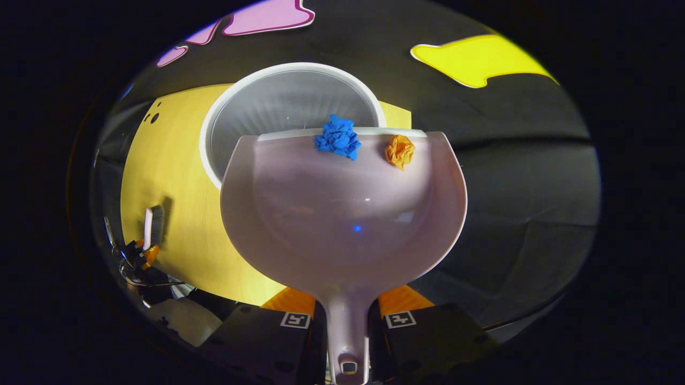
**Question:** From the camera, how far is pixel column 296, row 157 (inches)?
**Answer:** about 6.3 inches

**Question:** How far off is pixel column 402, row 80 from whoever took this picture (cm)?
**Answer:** about 23.8 centimetres

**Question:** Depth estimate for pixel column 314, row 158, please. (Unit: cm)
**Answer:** about 16.1 centimetres

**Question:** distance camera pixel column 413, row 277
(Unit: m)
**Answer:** about 0.099 metres

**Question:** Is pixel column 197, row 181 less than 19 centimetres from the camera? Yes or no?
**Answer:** no

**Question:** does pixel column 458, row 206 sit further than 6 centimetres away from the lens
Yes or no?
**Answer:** yes

